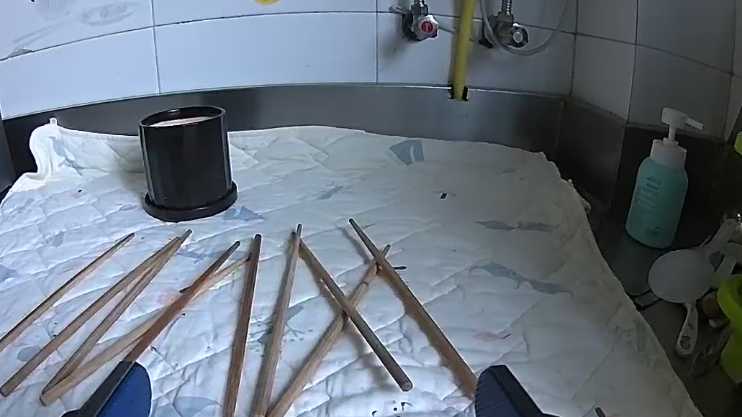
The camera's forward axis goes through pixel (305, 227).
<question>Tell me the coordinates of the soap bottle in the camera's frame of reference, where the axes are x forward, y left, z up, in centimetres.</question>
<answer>(38.4, -40.1, 6.5)</answer>
